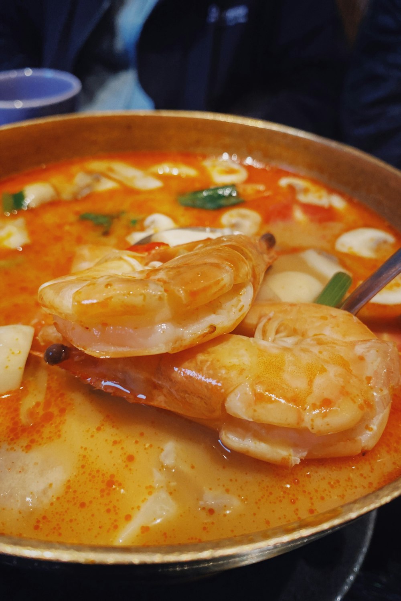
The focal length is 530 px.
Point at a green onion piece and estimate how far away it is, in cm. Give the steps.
Position in the image: (211, 198)
Edges: (178, 200), (242, 198)
Size in pixels = √((242 - 178)² + (200 - 198)²) = 64 px
True size ≈ 4.3 cm
Distance = focal length · true size / size in pixels = 530 · 4.3 / 64 = 35.6 cm
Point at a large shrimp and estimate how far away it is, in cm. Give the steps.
Position in the image: (159, 297)
Edges: (55, 320), (273, 259)
Size in pixels = √((273 - 55)² + (320 - 259)²) = 226 px
True size ≈ 8.0 cm
Distance = focal length · true size / size in pixels = 530 · 8.0 / 226 = 18.8 cm
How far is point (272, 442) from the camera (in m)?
0.192
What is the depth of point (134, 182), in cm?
36.8
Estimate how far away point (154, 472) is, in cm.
20.8
